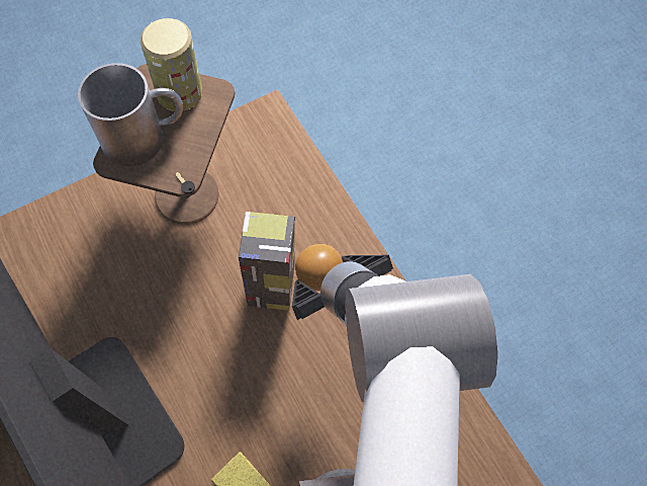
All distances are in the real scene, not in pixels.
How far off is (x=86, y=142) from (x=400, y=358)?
172.7 centimetres

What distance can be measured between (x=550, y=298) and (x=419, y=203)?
0.46m

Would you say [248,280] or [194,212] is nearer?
[248,280]

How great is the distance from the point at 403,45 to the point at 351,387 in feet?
5.09

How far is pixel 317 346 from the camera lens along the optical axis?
101.8 cm

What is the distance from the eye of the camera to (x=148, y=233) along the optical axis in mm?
1082

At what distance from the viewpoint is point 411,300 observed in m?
0.60

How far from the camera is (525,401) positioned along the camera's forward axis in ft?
5.83

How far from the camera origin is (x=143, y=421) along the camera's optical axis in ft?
3.12

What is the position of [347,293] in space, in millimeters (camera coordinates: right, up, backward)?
(23, -49, -650)

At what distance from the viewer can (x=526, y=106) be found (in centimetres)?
216.4

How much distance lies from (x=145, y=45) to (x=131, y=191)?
1.140 feet

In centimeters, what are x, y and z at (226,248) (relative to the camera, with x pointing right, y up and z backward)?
(-16.0, -0.9, -107.8)

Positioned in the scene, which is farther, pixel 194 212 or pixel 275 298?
pixel 194 212

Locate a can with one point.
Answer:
(172, 62)

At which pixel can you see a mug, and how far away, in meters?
(117, 99), 0.885 meters

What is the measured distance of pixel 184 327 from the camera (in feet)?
3.35

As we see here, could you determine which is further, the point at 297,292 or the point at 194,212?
the point at 194,212

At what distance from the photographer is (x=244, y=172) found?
1.14 m

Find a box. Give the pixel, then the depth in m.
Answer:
(268,259), 0.857 m
